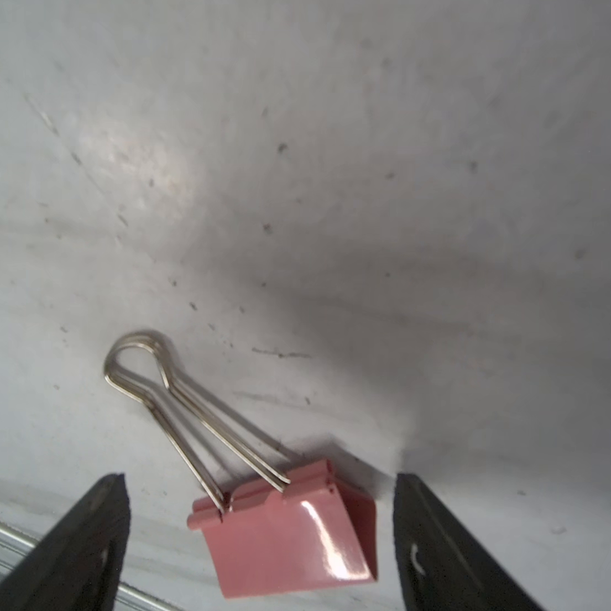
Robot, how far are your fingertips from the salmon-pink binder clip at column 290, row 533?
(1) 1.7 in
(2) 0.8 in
2
